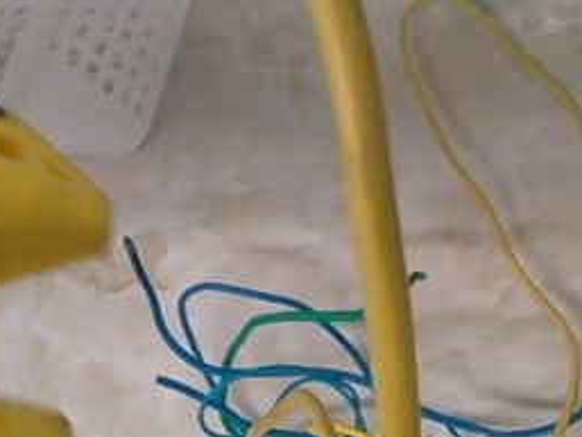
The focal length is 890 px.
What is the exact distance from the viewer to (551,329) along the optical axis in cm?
29.4

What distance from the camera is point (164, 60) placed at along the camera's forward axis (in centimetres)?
39.8

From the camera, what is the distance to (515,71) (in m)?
0.328

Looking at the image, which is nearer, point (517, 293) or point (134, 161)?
point (517, 293)

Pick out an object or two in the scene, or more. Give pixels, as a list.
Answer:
- yellow cable [324, 5]

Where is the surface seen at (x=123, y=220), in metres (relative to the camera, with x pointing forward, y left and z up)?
(0.404, 0.072, -0.001)

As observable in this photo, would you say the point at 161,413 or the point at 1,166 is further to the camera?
the point at 161,413

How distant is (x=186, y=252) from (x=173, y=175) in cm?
3.8

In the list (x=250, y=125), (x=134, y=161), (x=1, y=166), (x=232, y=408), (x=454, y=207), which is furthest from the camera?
(x=134, y=161)

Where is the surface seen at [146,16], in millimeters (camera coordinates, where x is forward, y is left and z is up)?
(376, 59, 84)

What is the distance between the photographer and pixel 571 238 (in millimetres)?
298

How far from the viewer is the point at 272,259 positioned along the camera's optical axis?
1.175ft

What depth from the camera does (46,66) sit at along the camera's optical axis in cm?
31.5

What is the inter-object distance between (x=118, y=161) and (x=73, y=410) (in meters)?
0.110

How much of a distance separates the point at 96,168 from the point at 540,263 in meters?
0.215

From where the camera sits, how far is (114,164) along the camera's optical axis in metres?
0.417

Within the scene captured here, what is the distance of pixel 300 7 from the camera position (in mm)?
389
